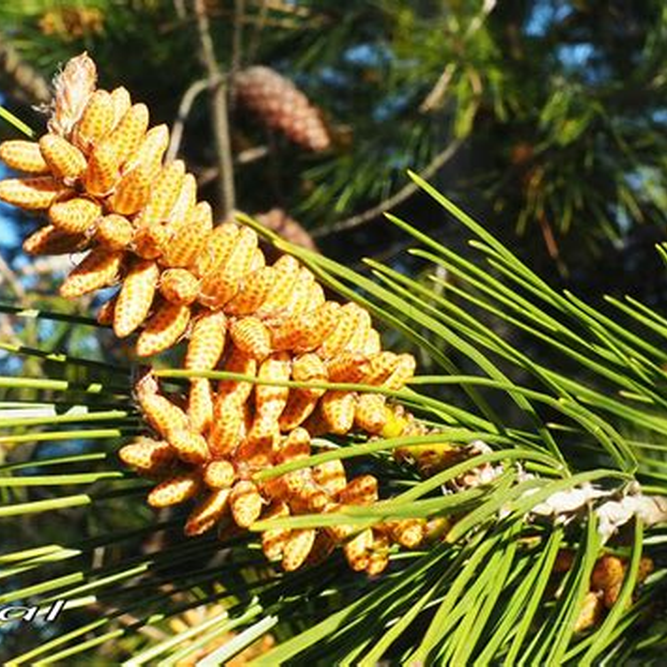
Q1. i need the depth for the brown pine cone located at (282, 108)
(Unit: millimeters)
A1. Around 1069 mm

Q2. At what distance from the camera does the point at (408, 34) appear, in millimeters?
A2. Around 1058 mm

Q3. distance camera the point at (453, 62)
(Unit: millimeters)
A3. Around 1043 mm

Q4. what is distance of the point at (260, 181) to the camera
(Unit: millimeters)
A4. Around 1176 mm

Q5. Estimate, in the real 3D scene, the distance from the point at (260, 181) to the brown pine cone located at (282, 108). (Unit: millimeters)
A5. Around 114 mm

